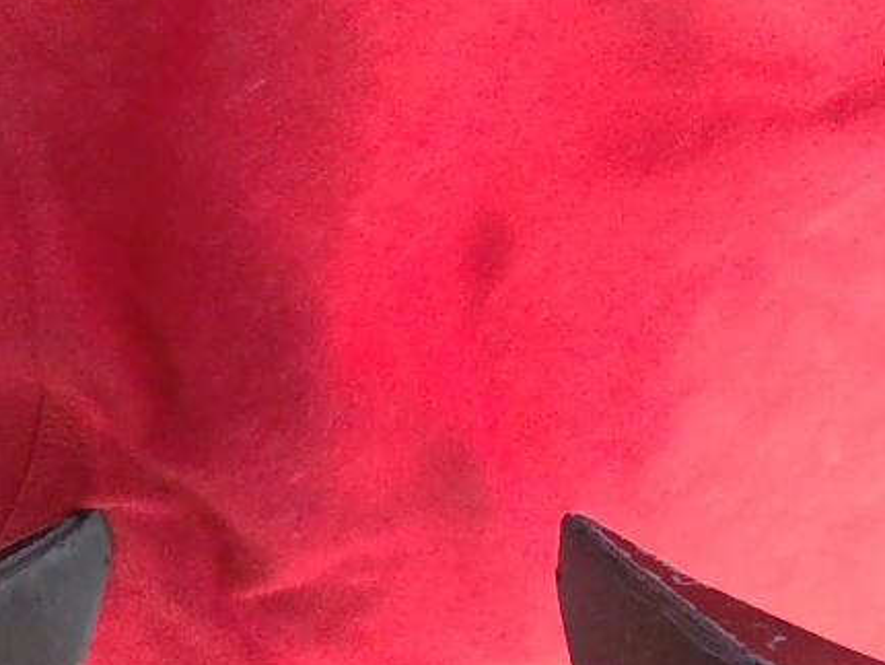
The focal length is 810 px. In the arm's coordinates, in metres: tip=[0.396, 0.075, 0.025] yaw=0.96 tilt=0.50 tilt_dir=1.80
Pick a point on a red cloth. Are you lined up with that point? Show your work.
Red cloth: at (340, 262)
Going straight down, the gripper lands at: (306, 494)
Offset right in the image ≈ 0.006 m
Offset up in the image ≈ 0.047 m
Image right, in the arm's axes = (cos(yaw), sin(yaw)) = (cos(0.96), sin(0.96)) = (0.574, 0.819)
Image up, in the arm's axes = (-sin(yaw), cos(yaw)) = (-0.819, 0.574)
Move = offset right × image right + offset up × image up = 0.006 × (0.574, 0.819) + 0.047 × (-0.819, 0.574) = (-0.035, 0.032) m
Target = tip + move = (0.396, 0.075) + (-0.035, 0.032) = (0.361, 0.107) m
Distance to move = √((-0.035)² + 0.032²) = 0.047 m
Lined up (within 0.02 m)? 0.047 ≥ 0.02, so no
